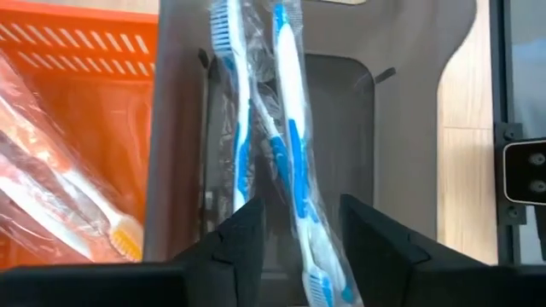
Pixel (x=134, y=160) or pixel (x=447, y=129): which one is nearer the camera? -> pixel (x=134, y=160)
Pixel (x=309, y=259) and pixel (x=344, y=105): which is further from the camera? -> pixel (x=344, y=105)
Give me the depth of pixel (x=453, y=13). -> approximately 5.1 inches
